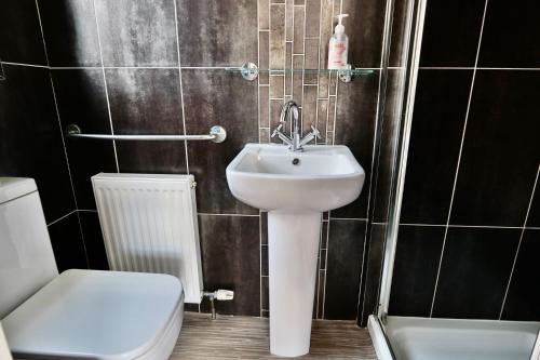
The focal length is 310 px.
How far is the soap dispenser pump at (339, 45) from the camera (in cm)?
112.4
